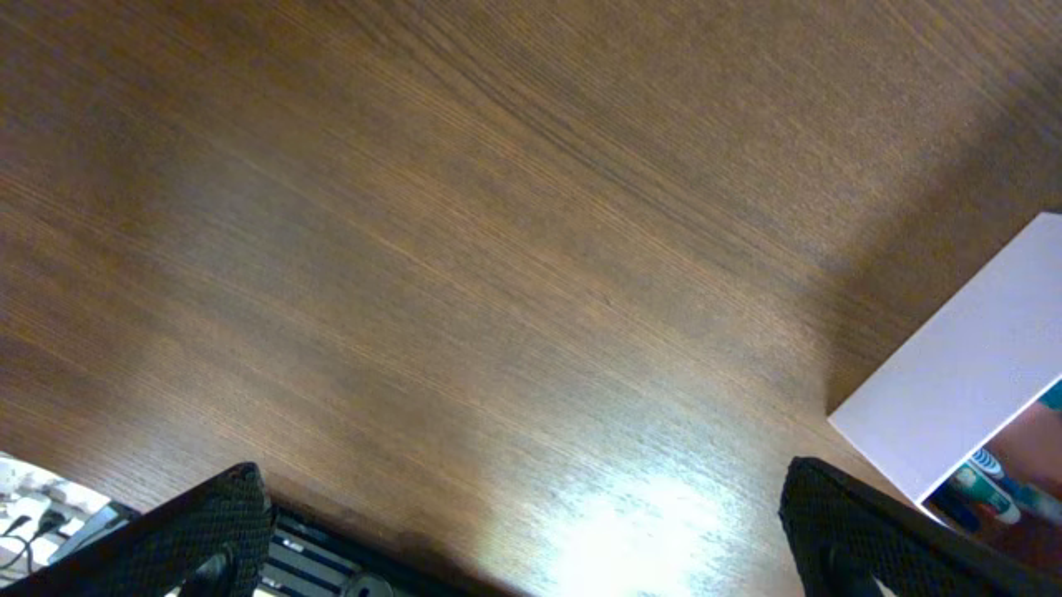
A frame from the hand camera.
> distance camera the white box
The depth is 31.7 centimeters.
